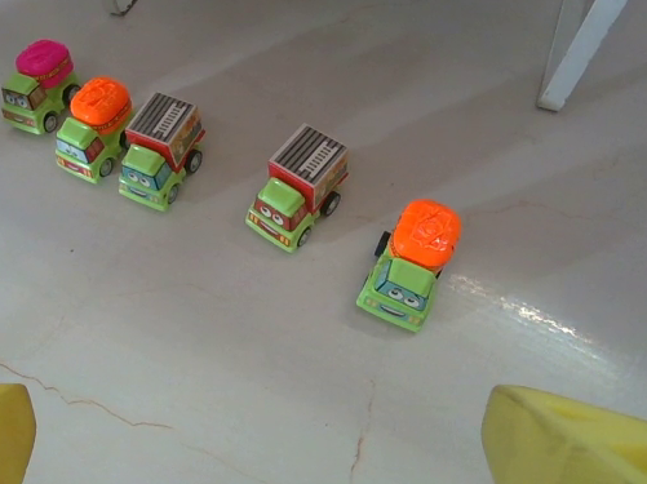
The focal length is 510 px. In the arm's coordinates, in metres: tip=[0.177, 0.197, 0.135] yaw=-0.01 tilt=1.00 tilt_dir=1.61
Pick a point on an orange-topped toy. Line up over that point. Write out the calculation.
Orange-topped toy: at (413, 254)
Spot straight below the gripper: (281, 473)
Offset right in the image ≈ 0.056 m
Offset up in the image ≈ 0.079 m
Image right, in the arm's axes = (cos(yaw), sin(yaw)) = (cos(-0.01), sin(-0.01)) = (1.000, -0.010)
Image up, in the arm's axes = (-sin(yaw), cos(yaw)) = (0.010, 1.000)
Move = offset right × image right + offset up × image up = 0.056 × (1.000, -0.010) + 0.079 × (0.010, 1.000) = (0.057, 0.078) m
Target = tip + move = (0.177, 0.197) + (0.057, 0.078) = (0.234, 0.275) m
Length of the move = √(0.057² + 0.078²) = 0.097 m
Lined up before the move (within 0.02 m)? 0.097 ≥ 0.02, so no
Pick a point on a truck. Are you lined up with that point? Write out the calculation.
Truck: at (310, 165)
Spot straight below the gripper: (281, 473)
Offset right in the image ≈ 0.017 m
Offset up in the image ≈ 0.123 m
Image right, in the arm's axes = (cos(yaw), sin(yaw)) = (cos(-0.01), sin(-0.01)) = (1.000, -0.010)
Image up, in the arm's axes = (-sin(yaw), cos(yaw)) = (0.010, 1.000)
Move = offset right × image right + offset up × image up = 0.017 × (1.000, -0.010) + 0.123 × (0.010, 1.000) = (0.018, 0.123) m
Target = tip + move = (0.177, 0.197) + (0.018, 0.123) = (0.195, 0.320) m
Length of the move = √(0.018² + 0.123²) = 0.124 m
Lined up (within 0.02 m)? 0.124 ≥ 0.02, so no
